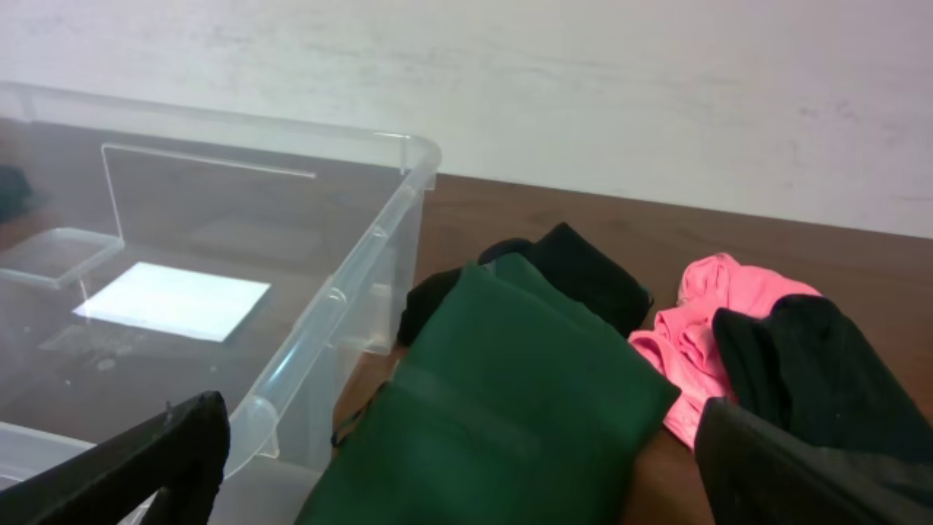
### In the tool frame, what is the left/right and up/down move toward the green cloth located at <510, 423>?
2.3 centimeters right and 9.8 centimeters down

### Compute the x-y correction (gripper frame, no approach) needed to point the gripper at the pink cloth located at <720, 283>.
20.3 centimeters right and 10.0 centimeters down

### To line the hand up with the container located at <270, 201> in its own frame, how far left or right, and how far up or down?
15.3 centimeters left and 4.1 centimeters down

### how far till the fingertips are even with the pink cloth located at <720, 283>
~26.1 centimeters

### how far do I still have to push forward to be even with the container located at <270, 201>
~28.3 centimeters

